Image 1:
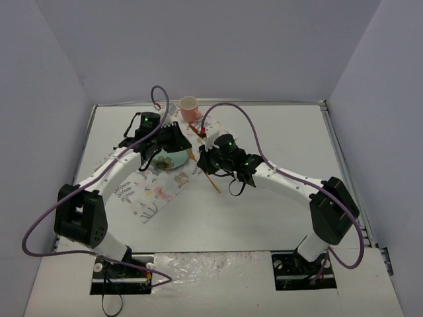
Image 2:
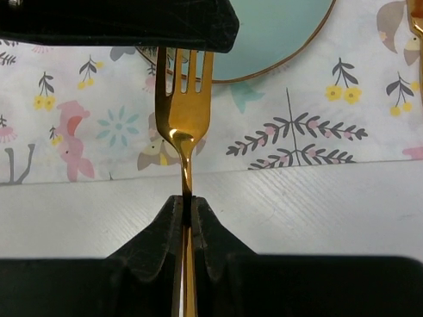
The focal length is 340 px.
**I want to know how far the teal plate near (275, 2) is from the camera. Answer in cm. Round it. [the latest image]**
The teal plate near (275, 2) appears at a camera distance of 30 centimetres.

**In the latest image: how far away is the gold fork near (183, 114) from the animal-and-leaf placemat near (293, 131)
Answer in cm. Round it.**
The 3D distance between the animal-and-leaf placemat near (293, 131) and the gold fork near (183, 114) comes to 17 centimetres.

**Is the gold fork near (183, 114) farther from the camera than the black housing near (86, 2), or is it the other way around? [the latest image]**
Between the gold fork near (183, 114) and the black housing near (86, 2), the object deeper in the scene is the gold fork.

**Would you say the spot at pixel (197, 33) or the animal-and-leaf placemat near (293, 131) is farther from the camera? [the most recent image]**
Between the spot at pixel (197, 33) and the animal-and-leaf placemat near (293, 131), the object deeper in the scene is the animal-and-leaf placemat near (293, 131).

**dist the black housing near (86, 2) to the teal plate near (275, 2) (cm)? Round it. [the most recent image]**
The estimated distance from the teal plate near (275, 2) to the black housing near (86, 2) is 25 centimetres.

